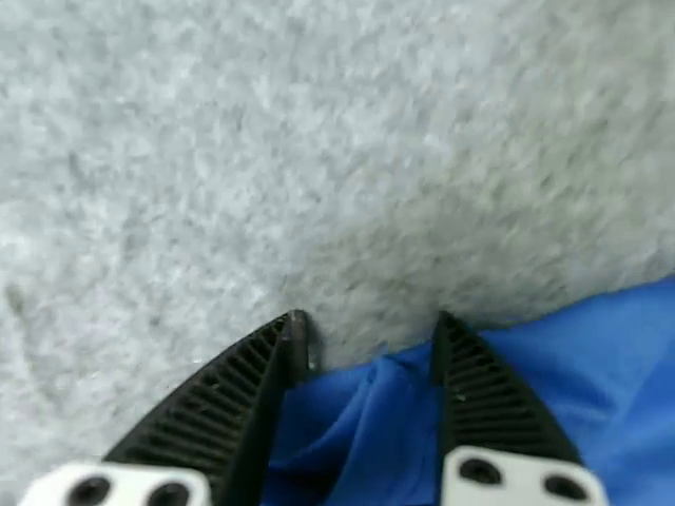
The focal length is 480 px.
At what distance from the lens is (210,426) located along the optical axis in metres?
0.088

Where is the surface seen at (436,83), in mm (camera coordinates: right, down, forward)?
(25, -37, 109)

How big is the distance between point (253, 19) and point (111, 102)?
0.037 m

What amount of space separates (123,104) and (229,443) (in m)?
0.076

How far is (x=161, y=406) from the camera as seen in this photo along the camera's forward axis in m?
0.092

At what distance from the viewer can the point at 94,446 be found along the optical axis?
0.139 metres

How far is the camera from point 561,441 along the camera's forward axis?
0.273 feet

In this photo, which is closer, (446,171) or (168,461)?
(168,461)

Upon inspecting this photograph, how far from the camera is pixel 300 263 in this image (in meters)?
0.123

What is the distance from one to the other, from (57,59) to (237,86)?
0.039 meters

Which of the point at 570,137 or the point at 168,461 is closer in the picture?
the point at 168,461

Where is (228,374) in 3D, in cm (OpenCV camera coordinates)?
(-2.1, 2.8, 10.3)

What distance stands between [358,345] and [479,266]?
0.127 feet

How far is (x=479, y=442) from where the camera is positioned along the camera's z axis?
8.4cm

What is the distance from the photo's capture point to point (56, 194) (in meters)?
0.114

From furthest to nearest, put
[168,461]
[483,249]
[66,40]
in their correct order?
[483,249], [66,40], [168,461]

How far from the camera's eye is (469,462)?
0.252ft
